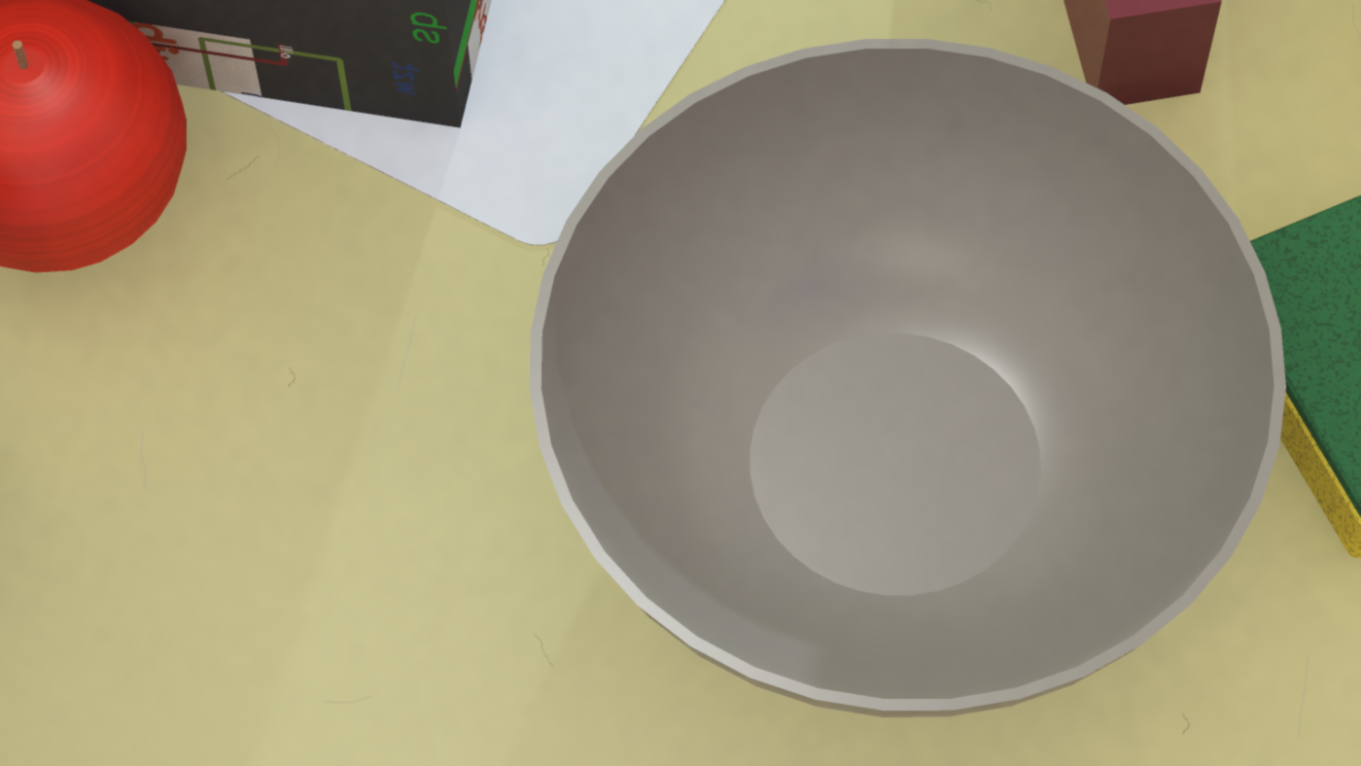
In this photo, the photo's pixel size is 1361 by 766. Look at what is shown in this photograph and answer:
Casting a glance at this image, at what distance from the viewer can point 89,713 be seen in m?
0.930

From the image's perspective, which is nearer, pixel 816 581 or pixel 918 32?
pixel 816 581

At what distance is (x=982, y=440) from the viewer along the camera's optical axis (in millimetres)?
959

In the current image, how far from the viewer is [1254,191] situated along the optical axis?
99.8cm

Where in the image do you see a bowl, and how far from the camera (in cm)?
[907,376], 96.8 cm

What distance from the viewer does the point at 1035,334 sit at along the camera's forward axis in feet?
3.181

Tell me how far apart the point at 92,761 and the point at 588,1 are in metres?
0.263

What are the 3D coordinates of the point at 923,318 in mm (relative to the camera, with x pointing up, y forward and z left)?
(18, 975, -66)

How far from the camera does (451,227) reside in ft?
3.263

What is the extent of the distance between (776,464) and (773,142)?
0.086 meters

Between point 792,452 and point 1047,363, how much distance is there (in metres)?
0.074

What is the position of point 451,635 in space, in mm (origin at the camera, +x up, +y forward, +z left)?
(-66, 939, 60)

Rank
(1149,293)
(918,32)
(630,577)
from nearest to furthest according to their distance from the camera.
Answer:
(630,577) → (1149,293) → (918,32)

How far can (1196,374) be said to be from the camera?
93.6 cm

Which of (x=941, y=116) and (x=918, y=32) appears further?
(x=918, y=32)

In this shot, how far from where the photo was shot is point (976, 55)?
0.943m

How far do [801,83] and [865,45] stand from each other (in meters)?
0.020

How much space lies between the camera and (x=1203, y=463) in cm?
92.4
